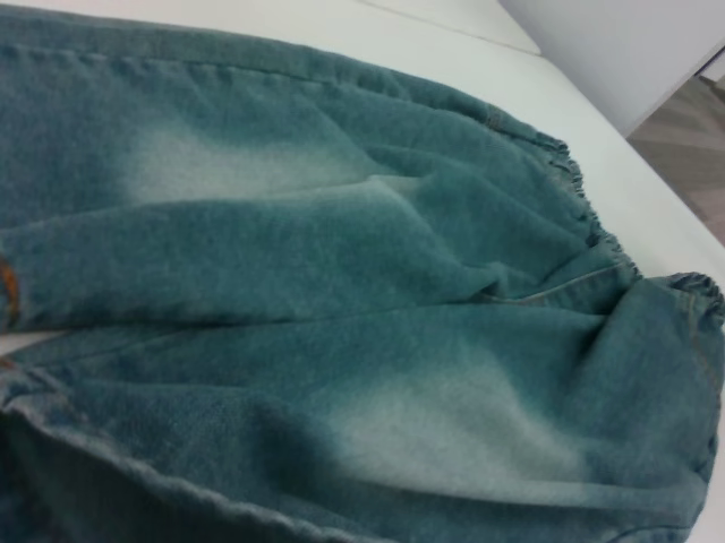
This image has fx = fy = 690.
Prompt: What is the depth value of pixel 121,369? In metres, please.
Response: 0.223 m.

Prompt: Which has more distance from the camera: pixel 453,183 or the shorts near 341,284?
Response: Pixel 453,183.

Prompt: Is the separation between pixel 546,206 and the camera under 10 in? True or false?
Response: False.

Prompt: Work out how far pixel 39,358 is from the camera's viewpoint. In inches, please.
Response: 8.2 in.

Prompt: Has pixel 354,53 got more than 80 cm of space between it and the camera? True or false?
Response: False.

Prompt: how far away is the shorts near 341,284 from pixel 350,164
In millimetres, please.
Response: 118 mm.

